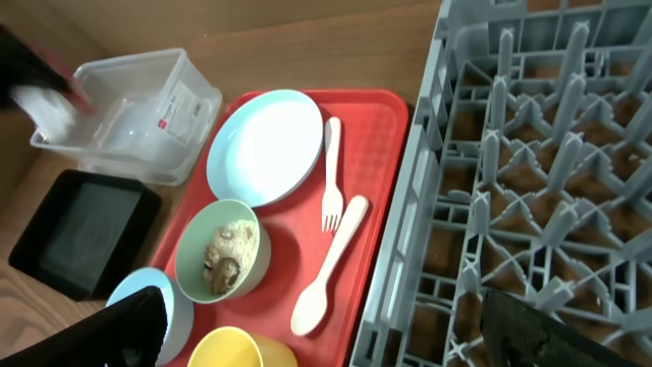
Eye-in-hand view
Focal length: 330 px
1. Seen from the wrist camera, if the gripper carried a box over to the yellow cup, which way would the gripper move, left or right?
Left.
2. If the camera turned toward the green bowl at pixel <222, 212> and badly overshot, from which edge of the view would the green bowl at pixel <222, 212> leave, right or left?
Right.
